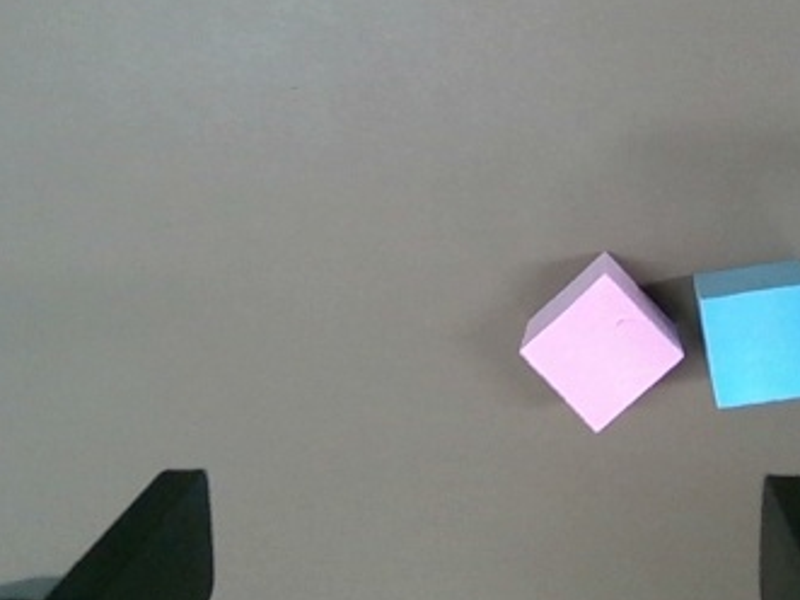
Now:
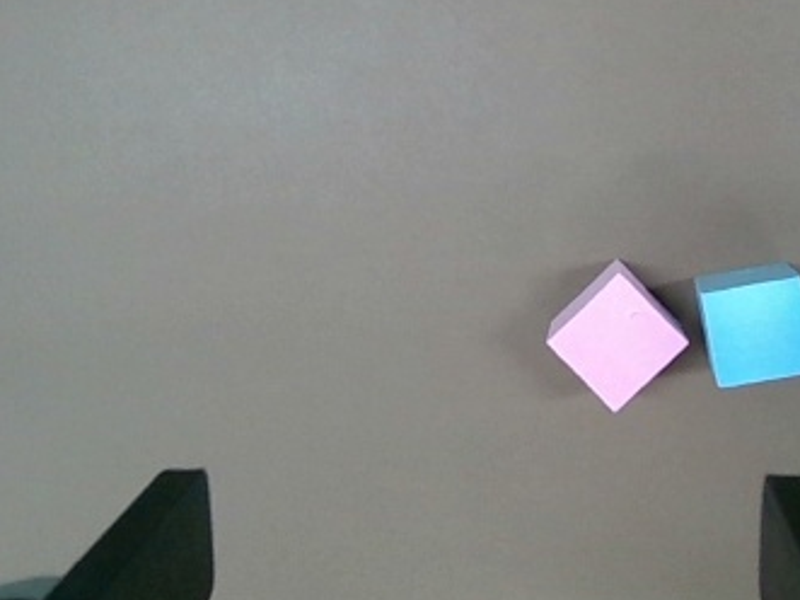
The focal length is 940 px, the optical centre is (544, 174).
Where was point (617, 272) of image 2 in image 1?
[603, 270]
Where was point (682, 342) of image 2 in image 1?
[677, 354]
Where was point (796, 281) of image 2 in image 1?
out of view
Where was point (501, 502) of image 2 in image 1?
[470, 519]
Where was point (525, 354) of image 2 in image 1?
[496, 360]
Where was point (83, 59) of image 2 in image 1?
out of view
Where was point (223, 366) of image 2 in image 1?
[159, 362]
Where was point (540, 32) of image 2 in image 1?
out of view
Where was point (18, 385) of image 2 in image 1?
out of view
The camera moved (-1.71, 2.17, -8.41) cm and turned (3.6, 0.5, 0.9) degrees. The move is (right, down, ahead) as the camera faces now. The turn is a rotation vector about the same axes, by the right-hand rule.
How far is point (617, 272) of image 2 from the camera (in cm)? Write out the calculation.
In image 1: (603, 270)
Lens distortion: small
Without the rotation = (603, 270) rotated by (-3.6, -0.5, -0.9) degrees = (597, 329)
Shift in y = 329 − 272 = 57 px
Pixels from centre = 329 − 174 = 155 px
Depth = (focal length × move down − pixels from centre × move ahead) / shift = (940 × 2.17 − 155 × (-8.41)) / 57 = (2039.8 − (-1303.55)) / 57 = 3343.35 / 57 = 58.7 cm
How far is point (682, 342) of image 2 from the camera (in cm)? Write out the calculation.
In image 1: (677, 354)
Lens distortion: small
Without the rotation = (677, 354) rotated by (-3.6, -0.5, -0.9) degrees = (674, 414)
Shift in y = 414 − 342 = 72 px
Pixels from centre = 414 − 174 = 240 px
Depth = (focal length × move down − pixels from centre × move ahead) / shift = (940 × 2.17 − 240 × (-8.41)) / 72 = (2039.8 − (-2018.4)) / 72 = 4058.2 / 72 = 56.4 cm
